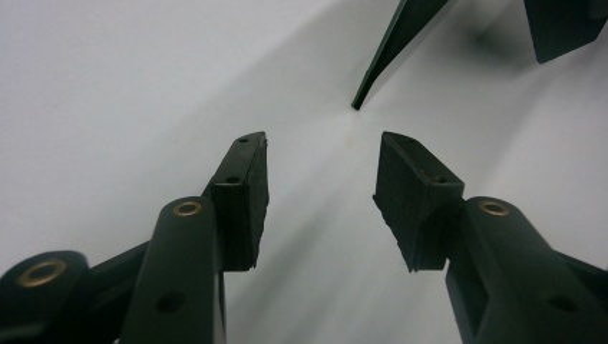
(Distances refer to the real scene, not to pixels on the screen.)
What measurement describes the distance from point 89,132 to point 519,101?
25.0 centimetres

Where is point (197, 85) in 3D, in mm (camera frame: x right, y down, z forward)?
(-60, -48, 173)

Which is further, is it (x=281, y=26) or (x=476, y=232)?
(x=281, y=26)

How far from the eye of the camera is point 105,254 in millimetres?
130

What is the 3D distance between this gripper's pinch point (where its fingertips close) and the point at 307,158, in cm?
5.4

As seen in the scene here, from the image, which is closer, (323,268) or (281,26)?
(323,268)

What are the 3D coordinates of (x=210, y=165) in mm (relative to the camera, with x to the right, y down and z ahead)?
(-46, -3, 153)

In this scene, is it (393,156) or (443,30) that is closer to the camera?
(393,156)

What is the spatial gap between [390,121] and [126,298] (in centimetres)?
15.4

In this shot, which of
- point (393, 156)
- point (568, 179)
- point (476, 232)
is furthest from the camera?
point (568, 179)

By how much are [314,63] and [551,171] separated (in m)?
0.152

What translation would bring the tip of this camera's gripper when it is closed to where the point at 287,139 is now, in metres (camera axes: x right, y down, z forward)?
(-0.014, -0.013, 0.057)

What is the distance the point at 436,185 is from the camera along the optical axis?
0.254 ft

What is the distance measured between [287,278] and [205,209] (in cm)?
7.3

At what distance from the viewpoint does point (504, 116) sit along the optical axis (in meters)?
0.191

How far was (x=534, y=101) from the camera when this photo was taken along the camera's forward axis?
0.200 m

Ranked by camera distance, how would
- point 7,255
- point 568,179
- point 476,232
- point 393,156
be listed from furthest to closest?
point 568,179
point 7,255
point 393,156
point 476,232

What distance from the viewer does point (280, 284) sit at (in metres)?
0.134

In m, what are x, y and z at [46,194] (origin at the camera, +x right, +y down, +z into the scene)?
(-0.115, 0.010, 0.138)

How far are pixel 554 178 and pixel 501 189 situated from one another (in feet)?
0.122

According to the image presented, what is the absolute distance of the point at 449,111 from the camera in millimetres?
187

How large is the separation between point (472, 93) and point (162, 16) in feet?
0.654

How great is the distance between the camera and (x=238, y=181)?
7.9 centimetres

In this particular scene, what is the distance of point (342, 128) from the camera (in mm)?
173

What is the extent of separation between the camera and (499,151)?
0.590 feet

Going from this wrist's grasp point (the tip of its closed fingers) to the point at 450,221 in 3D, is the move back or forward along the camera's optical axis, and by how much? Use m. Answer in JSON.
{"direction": "back", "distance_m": 0.027}

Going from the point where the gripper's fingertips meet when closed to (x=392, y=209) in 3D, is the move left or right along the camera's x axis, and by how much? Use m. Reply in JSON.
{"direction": "right", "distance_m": 0.024}
